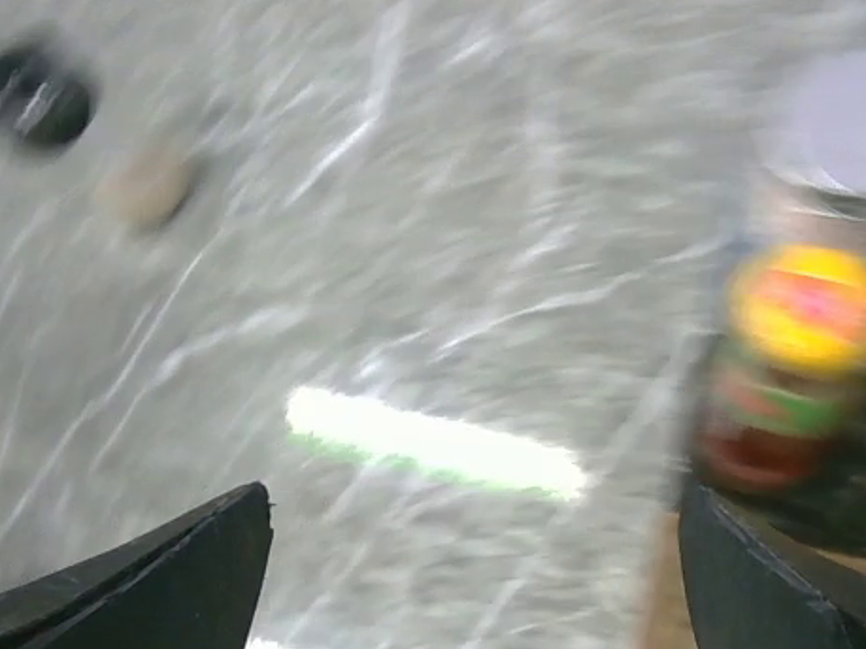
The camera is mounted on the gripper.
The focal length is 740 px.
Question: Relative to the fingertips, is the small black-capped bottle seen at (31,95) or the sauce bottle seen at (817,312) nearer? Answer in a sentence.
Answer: Between the small black-capped bottle seen at (31,95) and the sauce bottle seen at (817,312), the end effector is closest to the sauce bottle.

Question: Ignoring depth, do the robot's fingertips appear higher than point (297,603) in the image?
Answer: Yes.

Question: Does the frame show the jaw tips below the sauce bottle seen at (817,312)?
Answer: Yes.

